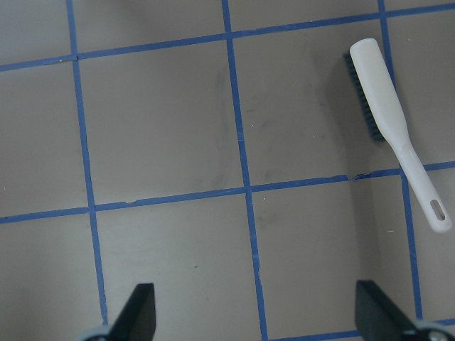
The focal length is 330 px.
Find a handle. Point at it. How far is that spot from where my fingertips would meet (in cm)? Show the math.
Where the fingertips would meet: at (253, 290), depth ≈ 16.0 cm
Handle: at (431, 205), depth ≈ 41.7 cm
Ahead = object depth - fingertip depth = 41.7 - 16.0 = 25.7 cm
Right of the fingertips ≈ 24.5 cm
Down from the fingertips ≈ -1.5 cm
Straight-line distance = sqrt(ahead^2 + right^2 + down^2) = sqrt(25.7^2 + 24.5^2 + (-1.5)^2) = 35.5 cm
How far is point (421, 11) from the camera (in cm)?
49.6
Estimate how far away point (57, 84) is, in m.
0.52
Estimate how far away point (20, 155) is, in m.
0.52
